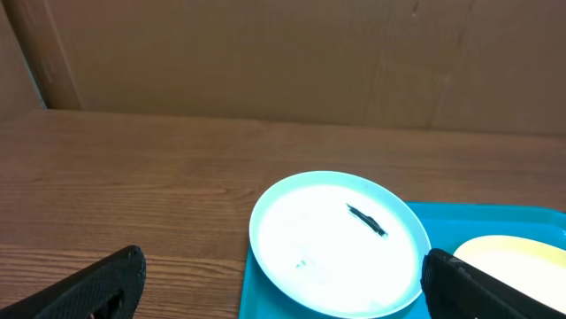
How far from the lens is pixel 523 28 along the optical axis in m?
0.51

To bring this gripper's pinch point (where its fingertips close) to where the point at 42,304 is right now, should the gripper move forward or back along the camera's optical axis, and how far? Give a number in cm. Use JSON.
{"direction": "back", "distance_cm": 3.7}

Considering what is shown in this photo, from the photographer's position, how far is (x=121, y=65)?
58.0cm

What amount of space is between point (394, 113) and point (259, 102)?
28.5 cm

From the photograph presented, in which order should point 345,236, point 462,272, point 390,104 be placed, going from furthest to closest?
1. point 390,104
2. point 345,236
3. point 462,272

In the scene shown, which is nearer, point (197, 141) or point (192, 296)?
point (192, 296)

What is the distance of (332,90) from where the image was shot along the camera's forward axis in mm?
580

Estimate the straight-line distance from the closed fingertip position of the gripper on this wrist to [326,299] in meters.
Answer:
0.19

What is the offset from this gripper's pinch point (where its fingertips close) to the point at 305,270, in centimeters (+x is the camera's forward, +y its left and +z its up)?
(18.6, -2.2, -7.4)

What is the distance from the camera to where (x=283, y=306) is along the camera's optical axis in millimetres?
254

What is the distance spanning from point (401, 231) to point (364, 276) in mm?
71

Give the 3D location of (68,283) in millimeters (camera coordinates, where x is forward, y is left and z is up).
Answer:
(67, 51, -29)

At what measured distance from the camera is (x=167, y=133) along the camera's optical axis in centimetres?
54.1

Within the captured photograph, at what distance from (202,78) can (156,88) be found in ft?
0.35

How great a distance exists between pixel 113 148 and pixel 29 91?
309 mm

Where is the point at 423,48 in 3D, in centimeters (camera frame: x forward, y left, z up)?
(53.0, -25.8, 20.8)

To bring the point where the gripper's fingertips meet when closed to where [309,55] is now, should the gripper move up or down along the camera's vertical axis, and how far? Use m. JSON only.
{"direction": "up", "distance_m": 0.233}

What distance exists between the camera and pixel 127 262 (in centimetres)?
8.5

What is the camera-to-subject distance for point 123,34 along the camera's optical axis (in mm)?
546

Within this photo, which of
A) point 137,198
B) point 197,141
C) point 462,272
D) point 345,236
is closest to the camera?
point 462,272

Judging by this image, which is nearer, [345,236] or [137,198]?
[345,236]

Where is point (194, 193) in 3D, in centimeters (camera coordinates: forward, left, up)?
(38.8, 12.2, -4.5)

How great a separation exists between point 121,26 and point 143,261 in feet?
1.93

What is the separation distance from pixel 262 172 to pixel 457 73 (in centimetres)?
43.2

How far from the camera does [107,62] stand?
0.58 m

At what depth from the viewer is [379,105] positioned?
0.59m
